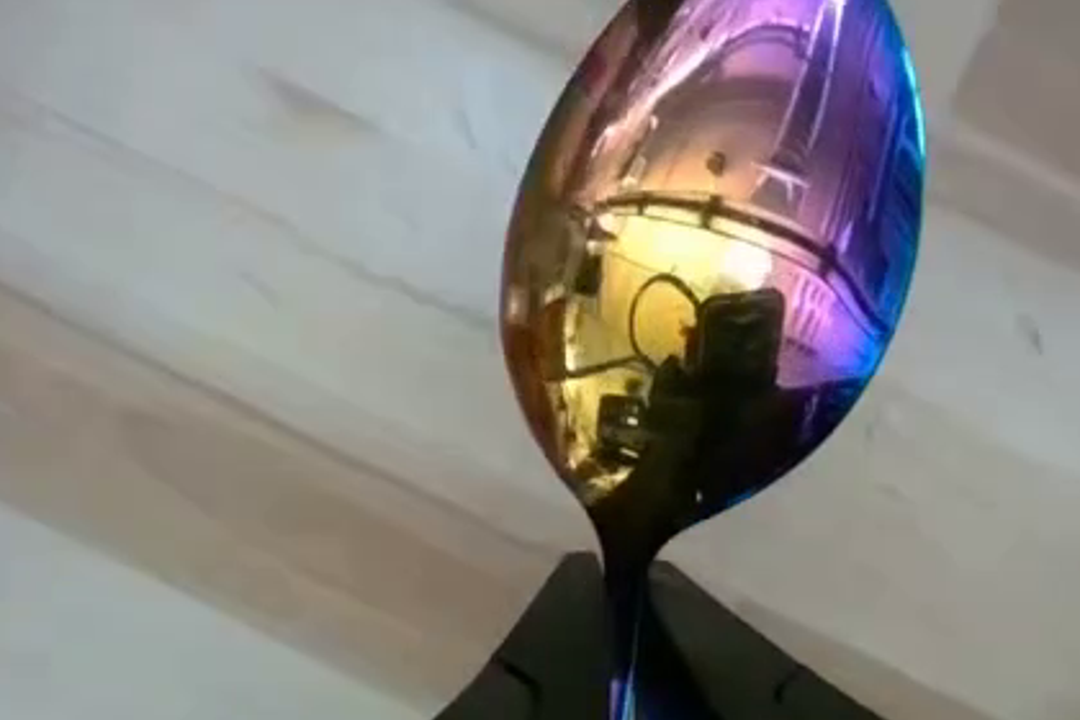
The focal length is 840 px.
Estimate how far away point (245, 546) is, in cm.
14.8
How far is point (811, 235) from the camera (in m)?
0.09
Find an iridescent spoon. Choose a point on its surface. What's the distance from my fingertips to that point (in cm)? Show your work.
Where the fingertips would meet: at (626, 594), depth: about 10.9 cm
Iridescent spoon: at (726, 253), depth: about 8.8 cm
Forward = object depth - fingertip depth = 8.8 - 10.9 = -2.1 cm
Right of the fingertips: about 0.9 cm
Down from the fingertips: about -3.9 cm
Distance = sqrt(forward^2 + right^2 + down^2) = sqrt((-2.1)^2 + 0.9^2 + (-3.9)^2) = 4.5 cm
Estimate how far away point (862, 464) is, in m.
0.14
